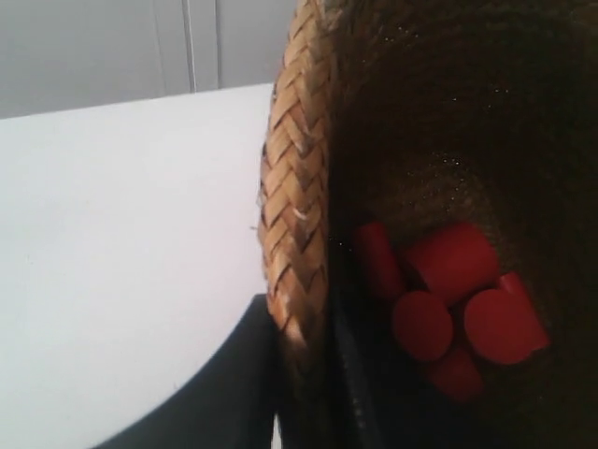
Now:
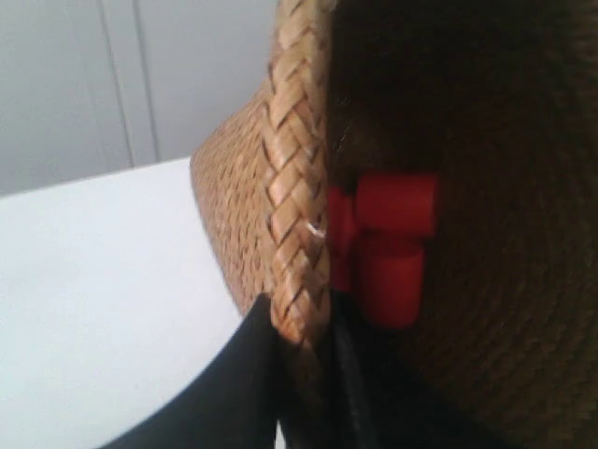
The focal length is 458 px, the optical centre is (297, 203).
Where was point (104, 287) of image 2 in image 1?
[146, 255]
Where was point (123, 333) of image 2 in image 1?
[165, 316]
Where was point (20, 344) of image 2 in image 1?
[36, 318]
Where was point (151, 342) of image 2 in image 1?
[200, 332]
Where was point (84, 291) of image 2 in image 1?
[122, 257]
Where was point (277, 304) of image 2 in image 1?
moved
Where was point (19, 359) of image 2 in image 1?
[33, 338]
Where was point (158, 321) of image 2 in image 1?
[209, 305]
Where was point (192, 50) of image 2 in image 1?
out of view
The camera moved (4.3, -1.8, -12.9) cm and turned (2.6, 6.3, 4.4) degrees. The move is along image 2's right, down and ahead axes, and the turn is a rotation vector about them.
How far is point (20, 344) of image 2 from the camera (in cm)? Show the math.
Same point in image 1: (36, 318)
Lens distortion: small
With the camera's turn undone = (36, 318) rotated by (-2.6, -6.3, -4.4) degrees = (-28, 373)
Parallax in x = -28 - 20 = -48 px
Pixels from centre = -28 - 297 = -325 px
Depth = (focal length * move right - pixels from centre * move ahead) / parallax = (458 * 4.3 - (-325) * (-12.9)) / (-48) = (1969.4 - 4192.5) / (-48) = -2223.1 / (-48) = 46.3 cm
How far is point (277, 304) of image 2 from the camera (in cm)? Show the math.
Same point in image 1: it moved, so can't triangulate
Depth ~ 9.6 cm
